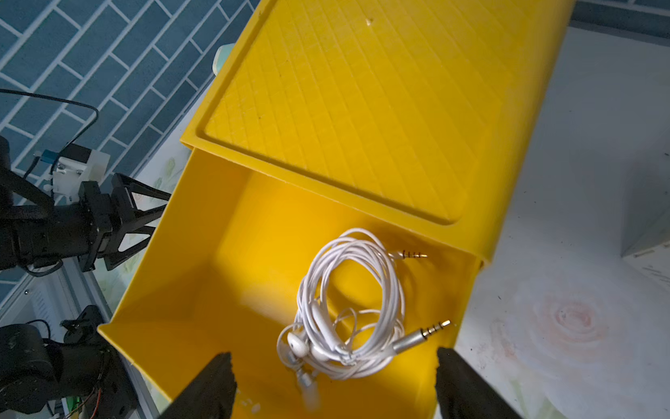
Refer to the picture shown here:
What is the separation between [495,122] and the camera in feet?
0.379

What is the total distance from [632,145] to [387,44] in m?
0.320

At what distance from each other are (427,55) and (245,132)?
0.347ft

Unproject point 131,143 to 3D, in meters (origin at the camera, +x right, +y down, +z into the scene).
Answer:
(-0.438, -0.133, 0.570)

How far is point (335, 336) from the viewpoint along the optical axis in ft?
0.521

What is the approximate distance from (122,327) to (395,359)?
0.171m

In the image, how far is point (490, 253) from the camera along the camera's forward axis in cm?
10.6

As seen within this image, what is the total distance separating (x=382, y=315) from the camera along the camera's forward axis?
147 mm

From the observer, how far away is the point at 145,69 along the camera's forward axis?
527 mm

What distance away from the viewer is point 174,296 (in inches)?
7.82

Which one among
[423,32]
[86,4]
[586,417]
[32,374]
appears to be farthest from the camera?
[86,4]

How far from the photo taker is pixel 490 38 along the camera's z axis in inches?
5.07

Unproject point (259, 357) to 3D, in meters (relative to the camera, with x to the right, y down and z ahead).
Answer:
(-0.051, 0.093, 0.183)

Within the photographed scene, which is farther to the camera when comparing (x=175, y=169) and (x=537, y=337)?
(x=175, y=169)

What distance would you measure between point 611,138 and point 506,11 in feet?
0.908

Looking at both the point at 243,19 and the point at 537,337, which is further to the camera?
the point at 243,19

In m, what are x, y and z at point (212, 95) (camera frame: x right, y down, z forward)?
(-0.080, -0.069, 0.174)

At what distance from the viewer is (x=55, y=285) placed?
49.9 cm

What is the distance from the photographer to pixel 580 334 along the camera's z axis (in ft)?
0.848

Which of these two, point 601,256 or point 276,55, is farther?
point 601,256

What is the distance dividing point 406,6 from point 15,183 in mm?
349

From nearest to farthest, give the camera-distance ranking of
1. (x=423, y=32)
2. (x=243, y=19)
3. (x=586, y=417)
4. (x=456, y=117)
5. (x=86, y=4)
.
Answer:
(x=456, y=117) < (x=423, y=32) < (x=586, y=417) < (x=86, y=4) < (x=243, y=19)

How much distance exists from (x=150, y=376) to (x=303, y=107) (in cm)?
15.8
